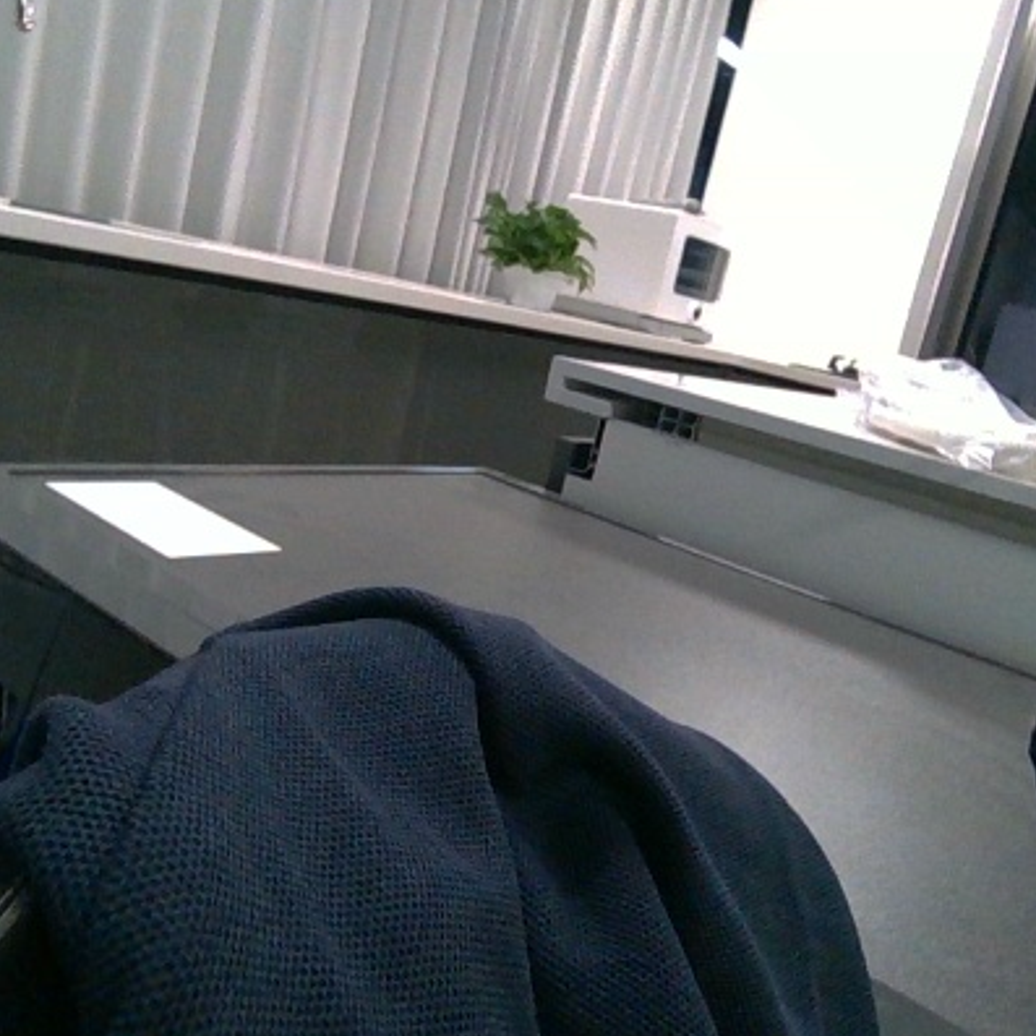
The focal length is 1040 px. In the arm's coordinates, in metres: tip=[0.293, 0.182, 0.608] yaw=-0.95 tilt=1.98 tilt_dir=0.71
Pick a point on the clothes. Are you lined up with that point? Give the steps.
Clothes: at (418, 865)
Going straight down, the gripper lands at: (533, 895)
Gap right in the picture ≈ -0.013 m
Gap up in the picture ≈ -0.009 m, ignoring height (the point only appears above the landing spot because of the viewpoint)
Picture right, in the arm's axes = (cos(yaw), sin(yaw)) = (cos(-0.95), sin(-0.95)) = (0.582, -0.813)
Picture up, in the arm's axes = (-sin(yaw), cos(yaw)) = (0.813, 0.582)
Move = gap right * picture right + gap up * picture up = -0.013 * (0.582, -0.813) + (-0.009) * (0.813, 0.582) = (-0.015, 0.005) m
Target = tip + move = (0.293, 0.182) + (-0.015, 0.005) = (0.278, 0.187) m
Length of the move = sqrt((-0.015)^2 + 0.005^2) = 0.016 m
Lined up (within 0.02 m)? 0.016 < 0.02, so yes
